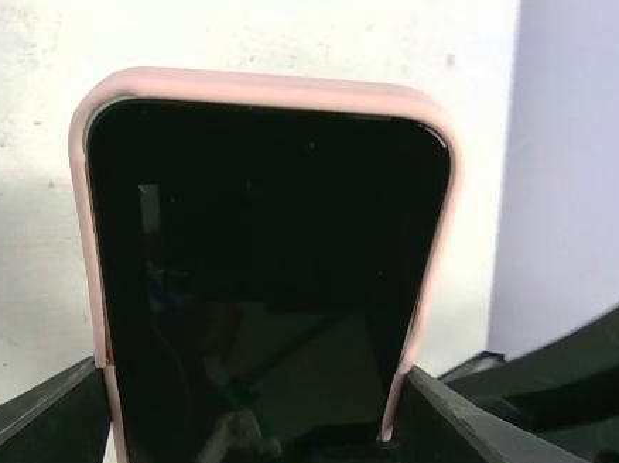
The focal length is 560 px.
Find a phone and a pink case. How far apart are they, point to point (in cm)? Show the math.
Phone: at (266, 212), depth ≈ 10.9 cm
Pink case: at (134, 83), depth ≈ 9.5 cm
Offset across the image ≈ 3.0 cm
Depth offset = 10.9 - 9.5 = 1.4 cm
Distance = √(offset across the image² + depth offset²) = √(3.0² + 1.4²) = 3.3 cm
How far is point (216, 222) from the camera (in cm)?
11.0
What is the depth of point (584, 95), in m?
0.636
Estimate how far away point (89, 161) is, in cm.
10.1
